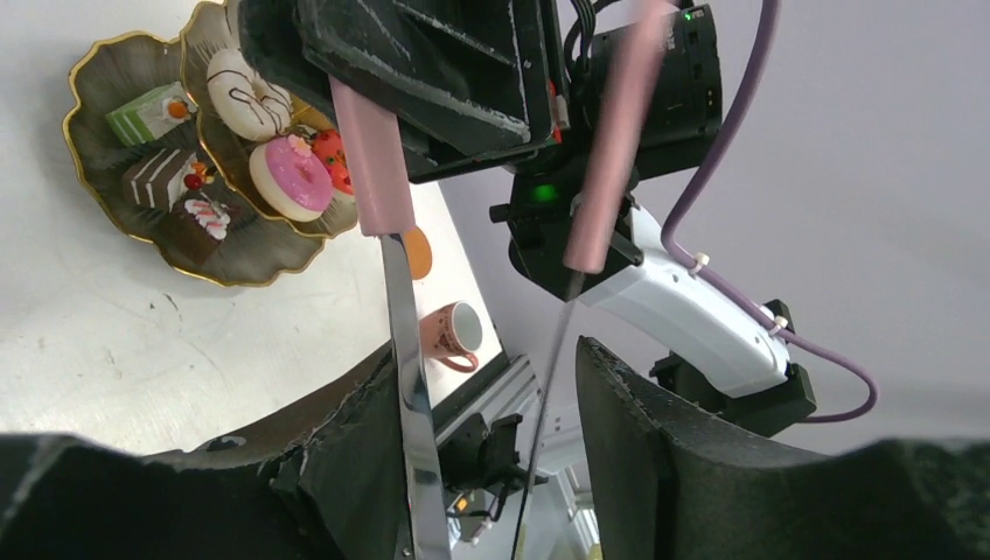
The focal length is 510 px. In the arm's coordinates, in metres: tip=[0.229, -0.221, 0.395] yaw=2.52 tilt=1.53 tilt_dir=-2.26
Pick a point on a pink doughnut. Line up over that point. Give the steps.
Pink doughnut: at (292, 177)
Spot straight below the gripper: (7, 496)
Error right in the picture ≈ 0.024 m
Error up in the picture ≈ 0.214 m
Picture right, in the arm's axes = (cos(yaw), sin(yaw)) = (cos(2.52), sin(2.52)) = (-0.813, 0.582)
Picture up, in the arm's axes = (-sin(yaw), cos(yaw)) = (-0.582, -0.813)
Move = error right * picture right + error up * picture up = 0.024 * (-0.813, 0.582) + 0.214 * (-0.582, -0.813) = (-0.144, -0.160) m
New position = tip + move = (0.229, -0.221) + (-0.144, -0.160) = (0.085, -0.381) m
Length of the move = sqrt((-0.144)^2 + (-0.160)^2) = 0.215 m
Already lined up (within 0.02 m)? 0.215 >= 0.02, so no
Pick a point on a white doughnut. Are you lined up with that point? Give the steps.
White doughnut: at (248, 99)
Spot straight below the gripper: (7, 496)
Error right in the picture ≈ -0.028 m (measured parallel to the ground, though from here the point appears right of the landing spot)
Error up in the picture ≈ 0.245 m
Picture right, in the arm's axes = (cos(yaw), sin(yaw)) = (cos(2.52), sin(2.52)) = (-0.813, 0.582)
Picture up, in the arm's axes = (-sin(yaw), cos(yaw)) = (-0.582, -0.813)
Move = error right * picture right + error up * picture up = -0.028 * (-0.813, 0.582) + 0.245 * (-0.582, -0.813) = (-0.120, -0.215) m
New position = tip + move = (0.229, -0.221) + (-0.120, -0.215) = (0.109, -0.436) m
Length of the move = sqrt((-0.120)^2 + (-0.215)^2) = 0.246 m
Lined up (within 0.02 m)? 0.246 >= 0.02, so no
